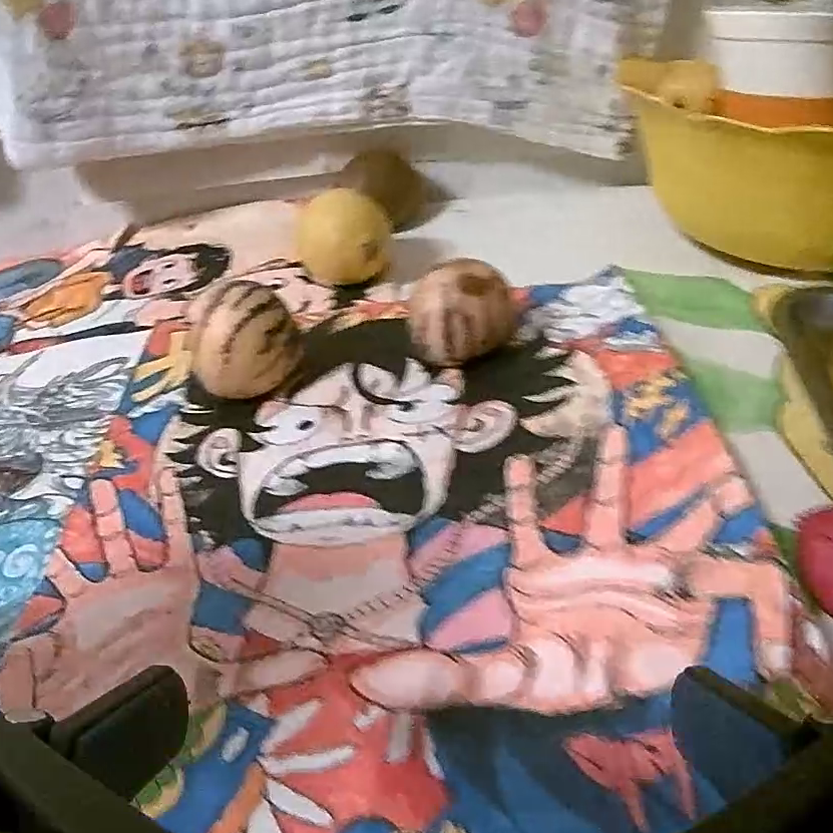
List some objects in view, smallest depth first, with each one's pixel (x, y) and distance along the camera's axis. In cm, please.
striped brown fruit: [248, 343], 31.1 cm
striped brown fruit: [461, 311], 31.9 cm
yellow fruit: [690, 86], 37.9 cm
yellow fruit: [344, 236], 39.0 cm
brown round fruit: [385, 176], 46.1 cm

